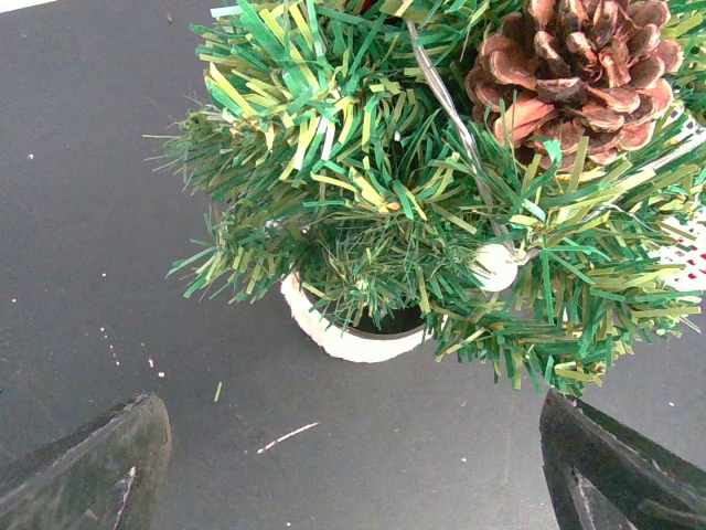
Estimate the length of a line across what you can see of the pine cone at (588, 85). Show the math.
Real span ≈ 4.4 cm
Edge pixels: (466, 85), (669, 85)
Apparent span = 669 - 466 = 203 px
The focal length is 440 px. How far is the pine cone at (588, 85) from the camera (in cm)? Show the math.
Distance = focal length · real span / apparent span = 440 · 4.4 / 203 = 9.5 cm
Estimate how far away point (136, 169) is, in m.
0.352
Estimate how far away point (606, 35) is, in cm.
8.1
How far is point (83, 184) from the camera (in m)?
0.338
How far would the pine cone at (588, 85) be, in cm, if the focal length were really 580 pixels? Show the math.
Distance = focal length · real span / apparent span = 580 · 4.4 / 203 = 12.6 cm
